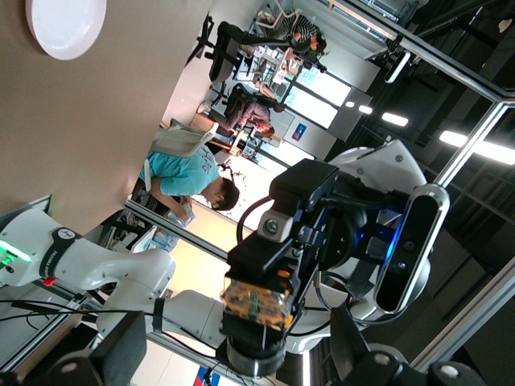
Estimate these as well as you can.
1. Distance, please: fingertips to the switch located at (258,301).
The distance separating the switch located at (258,301) from the fingertips is 12.6 cm.
